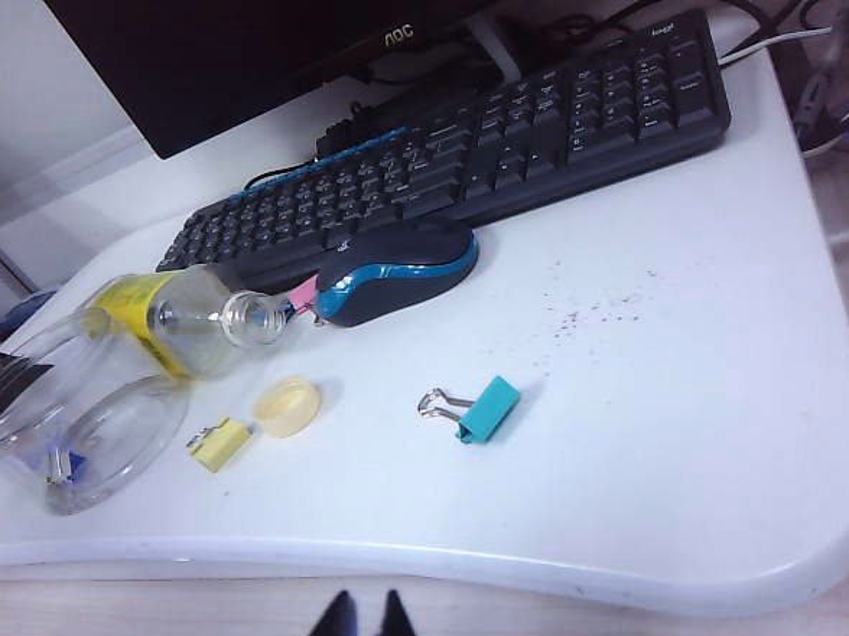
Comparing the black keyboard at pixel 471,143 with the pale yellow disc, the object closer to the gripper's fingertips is the pale yellow disc.
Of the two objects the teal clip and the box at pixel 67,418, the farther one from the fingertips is the box.
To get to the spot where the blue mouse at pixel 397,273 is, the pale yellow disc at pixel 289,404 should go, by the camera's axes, 5 centimeters to the right, 7 centimeters up and 2 centimeters forward.
